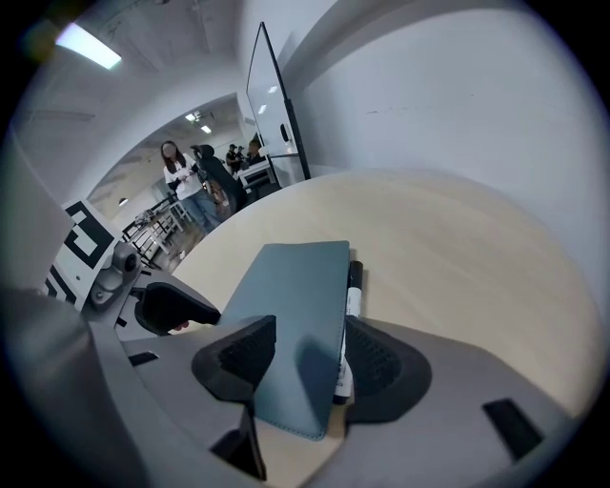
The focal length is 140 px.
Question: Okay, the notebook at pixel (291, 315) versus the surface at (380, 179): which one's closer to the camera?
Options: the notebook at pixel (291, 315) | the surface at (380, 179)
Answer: the notebook at pixel (291, 315)

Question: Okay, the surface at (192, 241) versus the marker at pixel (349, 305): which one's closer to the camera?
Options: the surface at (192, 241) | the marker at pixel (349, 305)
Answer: the marker at pixel (349, 305)

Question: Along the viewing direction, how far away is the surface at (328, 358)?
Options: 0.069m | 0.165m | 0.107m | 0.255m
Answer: 0.107m

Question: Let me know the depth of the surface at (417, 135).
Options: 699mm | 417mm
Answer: 417mm

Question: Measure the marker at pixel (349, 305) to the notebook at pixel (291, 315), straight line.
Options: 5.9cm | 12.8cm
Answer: 5.9cm

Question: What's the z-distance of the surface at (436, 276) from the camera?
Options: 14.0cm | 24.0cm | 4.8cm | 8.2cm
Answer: 14.0cm

